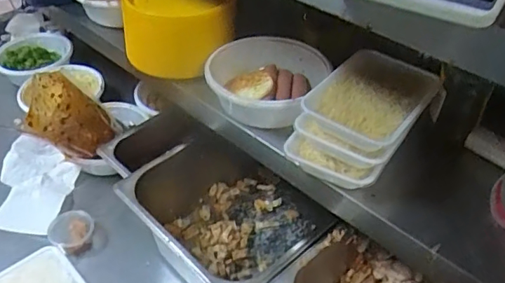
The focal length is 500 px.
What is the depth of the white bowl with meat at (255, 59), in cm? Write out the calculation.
Opposite edges: (204, 70), (332, 70)
Physical span ≈ 17.6 cm
Span in pixels = 332 − 204 = 128 px
Depth = focal length × physical span / span in pixels = 500 × 17.6 / 128 = 68.8 cm
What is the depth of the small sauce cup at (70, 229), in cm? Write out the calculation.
Opposite edges: (47, 229), (93, 229)
Physical span ≈ 7.5 cm
Span in pixels = 93 − 47 = 46 px
Depth = focal length × physical span / span in pixels = 500 × 7.5 / 46 = 81.5 cm
